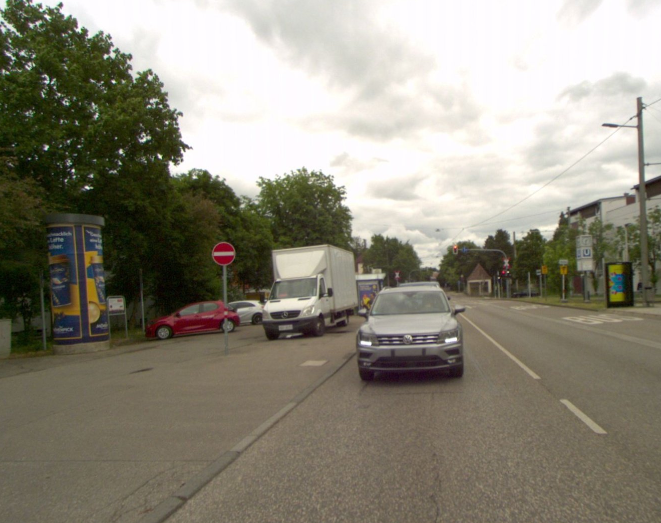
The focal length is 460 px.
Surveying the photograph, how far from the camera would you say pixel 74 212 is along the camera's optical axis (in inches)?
719

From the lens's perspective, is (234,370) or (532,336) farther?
(532,336)

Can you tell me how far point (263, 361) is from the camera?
11.5m

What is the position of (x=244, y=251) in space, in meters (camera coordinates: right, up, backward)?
(-5.64, 0.59, -32.83)

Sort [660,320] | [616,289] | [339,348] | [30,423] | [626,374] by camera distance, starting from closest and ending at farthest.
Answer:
[30,423] < [626,374] < [339,348] < [660,320] < [616,289]

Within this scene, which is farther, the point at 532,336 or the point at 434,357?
the point at 532,336

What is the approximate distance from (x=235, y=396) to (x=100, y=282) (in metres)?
9.37

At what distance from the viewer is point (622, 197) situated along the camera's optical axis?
48794 millimetres

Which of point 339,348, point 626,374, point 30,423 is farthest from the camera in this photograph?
point 339,348

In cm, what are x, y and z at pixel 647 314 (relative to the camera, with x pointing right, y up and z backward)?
(1322, -215, -1717)

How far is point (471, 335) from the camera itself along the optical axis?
14939 mm

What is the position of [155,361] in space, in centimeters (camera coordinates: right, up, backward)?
(-463, -277, -1298)

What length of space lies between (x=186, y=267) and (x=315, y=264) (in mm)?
9989

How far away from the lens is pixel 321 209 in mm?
55905

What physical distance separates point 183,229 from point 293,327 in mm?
11528

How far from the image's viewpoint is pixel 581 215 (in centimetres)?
5432

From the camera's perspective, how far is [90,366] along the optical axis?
12934mm

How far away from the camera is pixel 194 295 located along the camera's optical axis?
2894 cm

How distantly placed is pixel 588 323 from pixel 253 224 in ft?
85.5

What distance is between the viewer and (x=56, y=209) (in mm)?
17788

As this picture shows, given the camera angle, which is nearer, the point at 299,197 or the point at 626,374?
the point at 626,374

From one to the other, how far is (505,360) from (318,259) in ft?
30.4

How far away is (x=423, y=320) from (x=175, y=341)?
44.6 feet
